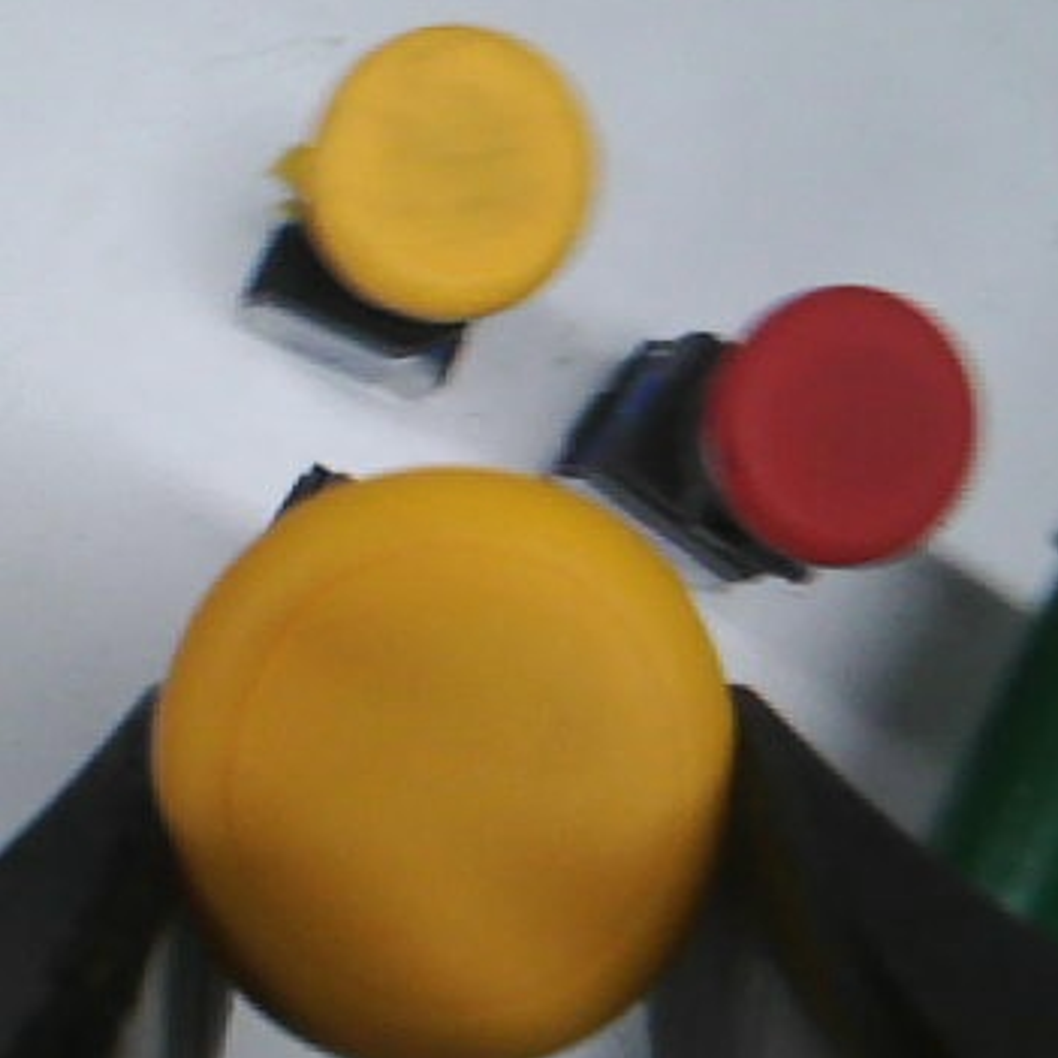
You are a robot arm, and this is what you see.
Someone faces the lens and wants the yellow button near (447,712). Starting from the red-capped button near (836,432), which way should they reach, their left or right?
=> right
Listing the yellow button near (447,712) and the red-capped button near (836,432) by position from left to right, someone accidentally reversed the order. Which ended up last, the red-capped button near (836,432) or the yellow button near (447,712)?
=> the yellow button
Discarding the one that sits lower in the picture, which of the red-capped button near (836,432) or the yellow button near (447,712) is kept?
=> the red-capped button
